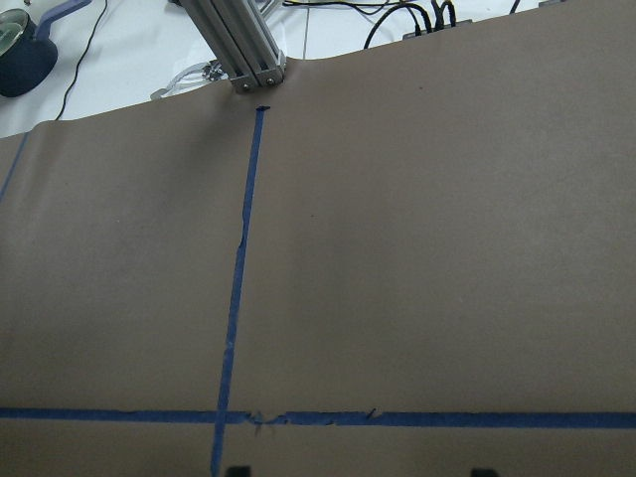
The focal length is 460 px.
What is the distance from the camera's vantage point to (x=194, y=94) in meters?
0.597

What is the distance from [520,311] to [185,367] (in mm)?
292

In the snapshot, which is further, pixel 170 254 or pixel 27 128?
pixel 27 128

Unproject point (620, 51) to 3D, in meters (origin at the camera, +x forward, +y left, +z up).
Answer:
(0.419, -0.276, 0.171)

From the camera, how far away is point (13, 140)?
2.278 feet

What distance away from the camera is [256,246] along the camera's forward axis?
0.456m

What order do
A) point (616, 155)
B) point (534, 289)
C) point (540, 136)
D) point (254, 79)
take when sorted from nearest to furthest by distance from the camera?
point (534, 289), point (616, 155), point (540, 136), point (254, 79)

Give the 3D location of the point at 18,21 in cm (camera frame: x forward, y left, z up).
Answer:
(92.9, 61.2, 43.9)

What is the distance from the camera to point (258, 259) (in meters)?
0.448

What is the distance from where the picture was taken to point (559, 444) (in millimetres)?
303

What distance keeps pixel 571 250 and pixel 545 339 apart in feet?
0.243

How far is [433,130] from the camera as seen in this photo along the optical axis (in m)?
0.448

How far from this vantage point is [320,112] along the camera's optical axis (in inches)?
20.00

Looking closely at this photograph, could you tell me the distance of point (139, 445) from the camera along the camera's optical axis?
1.320 ft

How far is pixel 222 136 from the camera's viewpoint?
544mm

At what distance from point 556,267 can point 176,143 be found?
0.438m

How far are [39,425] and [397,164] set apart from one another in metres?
0.432

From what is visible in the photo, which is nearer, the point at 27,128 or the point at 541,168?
the point at 541,168

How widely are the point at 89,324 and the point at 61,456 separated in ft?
0.415

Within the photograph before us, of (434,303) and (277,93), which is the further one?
(277,93)

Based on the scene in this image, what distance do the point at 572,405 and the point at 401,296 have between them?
0.142m

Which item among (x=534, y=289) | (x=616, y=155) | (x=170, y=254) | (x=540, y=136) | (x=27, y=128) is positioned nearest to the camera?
(x=534, y=289)

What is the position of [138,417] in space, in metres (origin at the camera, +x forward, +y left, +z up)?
(0.415, 0.163, -0.164)
